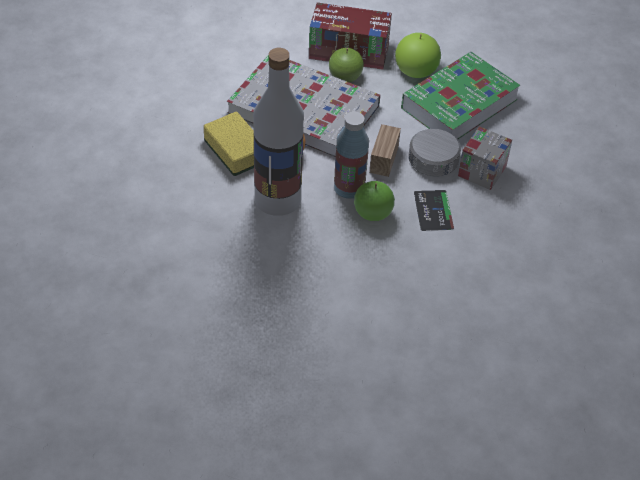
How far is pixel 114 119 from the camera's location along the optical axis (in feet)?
6.479

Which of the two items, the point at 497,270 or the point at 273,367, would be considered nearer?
the point at 273,367

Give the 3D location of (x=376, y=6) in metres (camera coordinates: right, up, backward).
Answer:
(0.108, 0.445, -2.200)

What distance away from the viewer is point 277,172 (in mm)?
1768

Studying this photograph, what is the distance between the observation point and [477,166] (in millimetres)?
1874

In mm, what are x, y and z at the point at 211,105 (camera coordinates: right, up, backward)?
(-189, 234, -2006)

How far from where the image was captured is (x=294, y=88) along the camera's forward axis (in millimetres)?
2001

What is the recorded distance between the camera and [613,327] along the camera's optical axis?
1.720m

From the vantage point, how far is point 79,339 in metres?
1.674

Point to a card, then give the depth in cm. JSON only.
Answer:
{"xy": [433, 210], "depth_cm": 186.1}

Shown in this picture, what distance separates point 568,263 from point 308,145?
47.6 centimetres

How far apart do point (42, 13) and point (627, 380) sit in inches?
49.11

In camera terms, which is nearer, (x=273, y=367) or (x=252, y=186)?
(x=273, y=367)

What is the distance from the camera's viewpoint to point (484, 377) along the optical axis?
5.427 feet

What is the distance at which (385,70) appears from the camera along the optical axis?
2.081 meters

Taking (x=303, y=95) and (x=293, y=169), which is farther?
(x=303, y=95)

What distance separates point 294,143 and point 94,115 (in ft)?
1.417

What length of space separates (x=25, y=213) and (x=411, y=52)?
714 millimetres
